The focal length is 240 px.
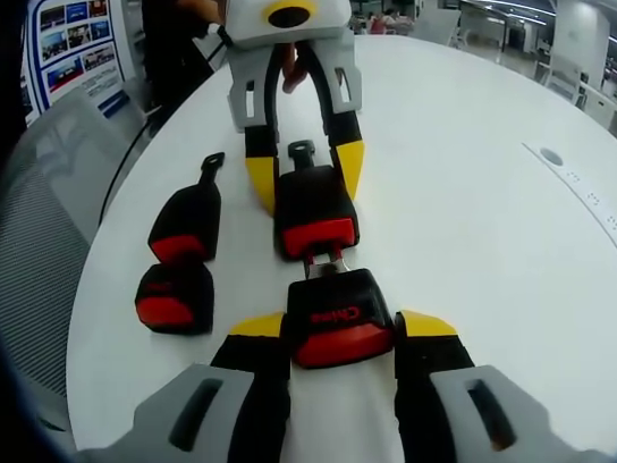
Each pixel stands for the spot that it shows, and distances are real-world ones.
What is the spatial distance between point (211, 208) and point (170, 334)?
0.335 feet

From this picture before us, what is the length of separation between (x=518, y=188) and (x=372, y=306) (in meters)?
0.198

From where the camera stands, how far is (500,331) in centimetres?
10.0

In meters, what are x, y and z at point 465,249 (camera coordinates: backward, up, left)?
(-0.142, -0.015, -0.109)

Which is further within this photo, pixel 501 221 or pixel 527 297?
pixel 501 221

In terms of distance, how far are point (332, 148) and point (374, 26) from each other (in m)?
5.511

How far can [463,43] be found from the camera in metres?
3.092

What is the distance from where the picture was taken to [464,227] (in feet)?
0.501

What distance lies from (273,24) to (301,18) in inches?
0.65

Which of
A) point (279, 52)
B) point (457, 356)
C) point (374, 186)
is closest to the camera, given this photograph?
point (457, 356)

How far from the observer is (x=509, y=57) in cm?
239.8

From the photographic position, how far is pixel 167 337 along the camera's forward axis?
0.438 ft

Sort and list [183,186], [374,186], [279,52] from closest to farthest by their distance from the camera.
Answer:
1. [279,52]
2. [374,186]
3. [183,186]

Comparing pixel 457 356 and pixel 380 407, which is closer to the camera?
pixel 457 356

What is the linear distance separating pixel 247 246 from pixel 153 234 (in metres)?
0.075

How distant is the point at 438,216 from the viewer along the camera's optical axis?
0.539 feet

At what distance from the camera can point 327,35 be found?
123 mm

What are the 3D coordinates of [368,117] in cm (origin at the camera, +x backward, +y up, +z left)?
(-28.4, 15.0, -7.7)

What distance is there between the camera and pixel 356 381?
0.346 ft

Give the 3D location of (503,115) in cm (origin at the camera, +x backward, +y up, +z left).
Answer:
(-26.9, 19.2, -32.6)

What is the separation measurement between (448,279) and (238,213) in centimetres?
16.9

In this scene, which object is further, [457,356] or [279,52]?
[279,52]

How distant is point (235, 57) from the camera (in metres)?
0.133
